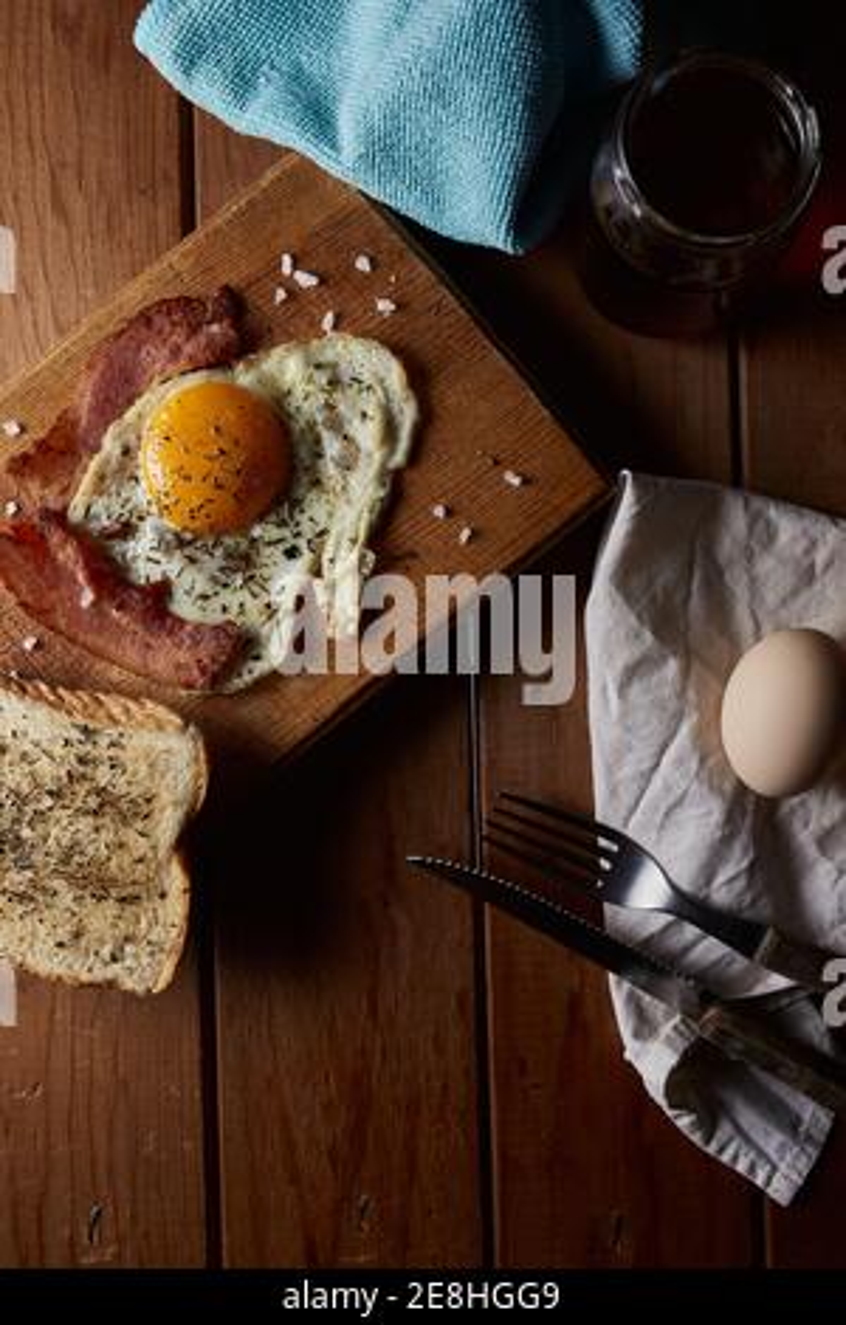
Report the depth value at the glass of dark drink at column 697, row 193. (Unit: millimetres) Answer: Estimated at 737 mm.
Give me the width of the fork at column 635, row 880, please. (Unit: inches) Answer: I'd estimate 0.8 in.
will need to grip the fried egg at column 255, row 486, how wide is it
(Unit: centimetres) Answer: I'd estimate 11.4 cm.
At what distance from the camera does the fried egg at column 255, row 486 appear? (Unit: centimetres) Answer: Roughly 75.2 cm from the viewpoint.
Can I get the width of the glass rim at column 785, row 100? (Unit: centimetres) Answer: About 6.6 cm, judging by the image.
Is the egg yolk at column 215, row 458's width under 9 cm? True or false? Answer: True.
